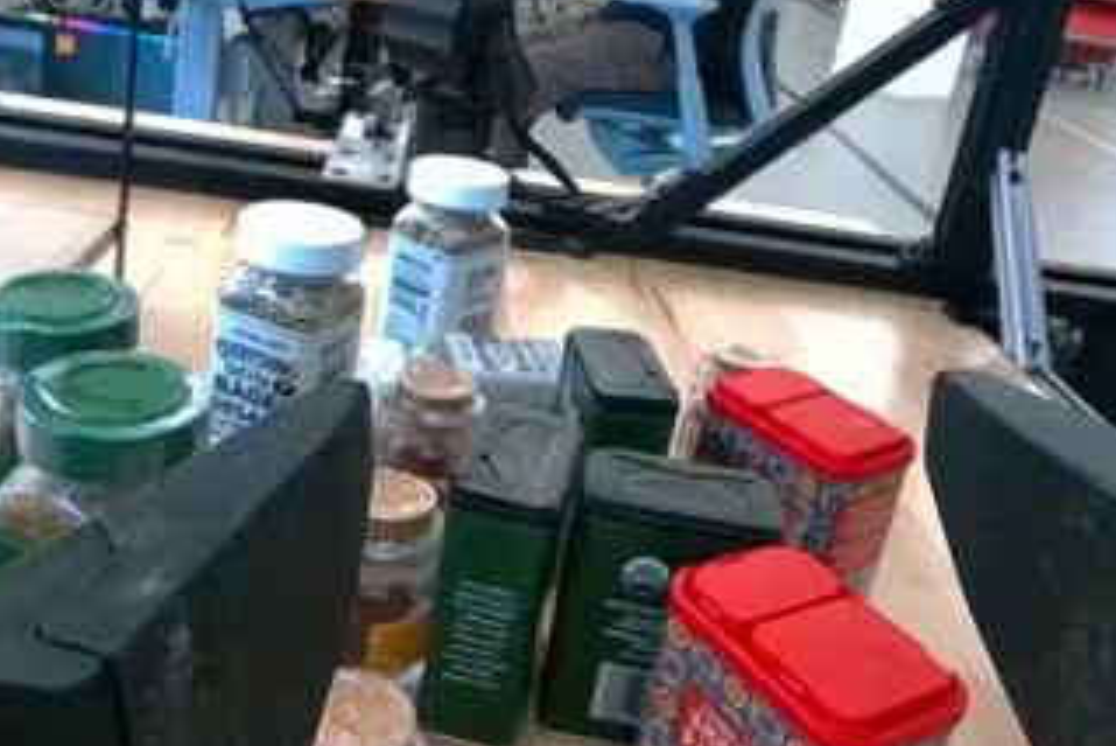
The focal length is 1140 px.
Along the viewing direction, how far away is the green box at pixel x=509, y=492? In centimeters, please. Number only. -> 30.7
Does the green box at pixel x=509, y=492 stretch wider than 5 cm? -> No
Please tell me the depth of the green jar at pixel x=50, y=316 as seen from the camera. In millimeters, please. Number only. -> 299
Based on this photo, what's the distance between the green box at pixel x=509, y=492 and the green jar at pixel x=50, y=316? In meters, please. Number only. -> 0.130
